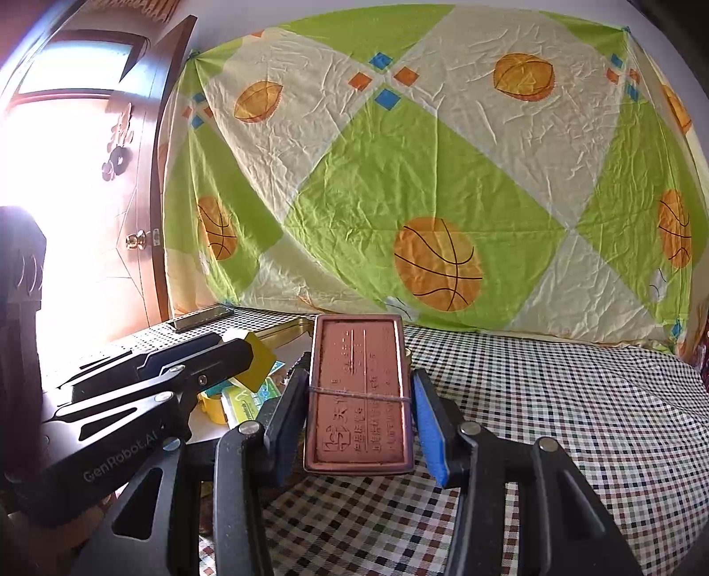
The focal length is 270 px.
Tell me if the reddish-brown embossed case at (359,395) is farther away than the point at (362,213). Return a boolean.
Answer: False
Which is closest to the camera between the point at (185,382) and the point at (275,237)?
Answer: point at (185,382)
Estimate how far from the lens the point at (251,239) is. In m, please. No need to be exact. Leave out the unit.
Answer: 0.57
